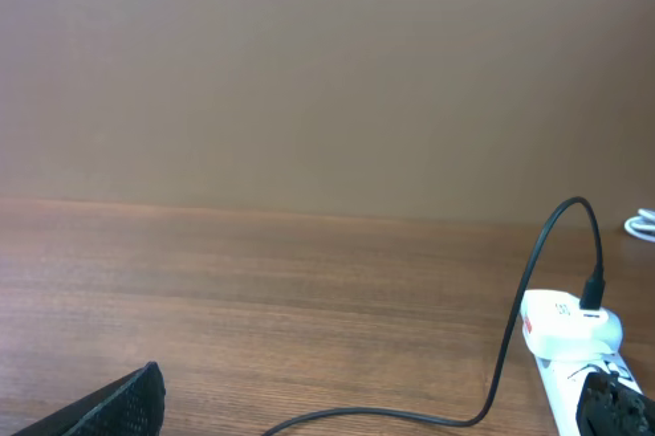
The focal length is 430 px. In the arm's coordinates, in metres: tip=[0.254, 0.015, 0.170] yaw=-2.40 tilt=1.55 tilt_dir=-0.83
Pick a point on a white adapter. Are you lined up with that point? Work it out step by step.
White adapter: pixel (572, 334)
Where the gripper would land if lowered straight down: below the picture
Error right in the picture ≈ 0.156 m
Error up in the picture ≈ 0.191 m
Picture right, in the arm's axes = (cos(yaw), sin(yaw)) = (cos(-2.40), sin(-2.40)) = (-0.737, -0.675)
Picture up, in the arm's axes = (-sin(yaw), cos(yaw)) = (0.675, -0.737)
Move = error right · picture right + error up · picture up = 0.156 · (-0.737, -0.675) + 0.191 · (0.675, -0.737) = (0.014, -0.246) m
New position = tip + move = (0.254, 0.015) + (0.014, -0.246) = (0.268, -0.231) m
Distance to move = √(0.014² + (-0.246)²) = 0.246 m
Lined up (within 0.02 m)? 0.246 ≥ 0.02, so no
